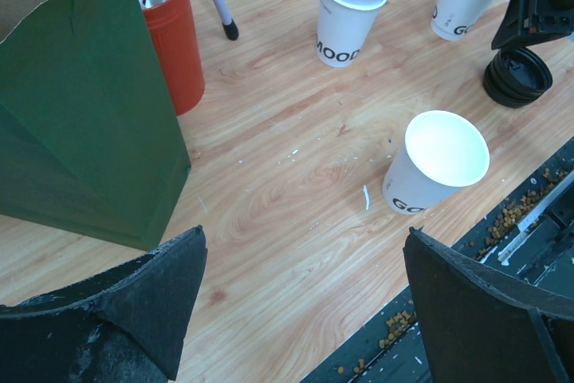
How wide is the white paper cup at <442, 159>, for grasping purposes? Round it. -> 0.11 m
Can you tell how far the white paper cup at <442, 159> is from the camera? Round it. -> 0.35 m
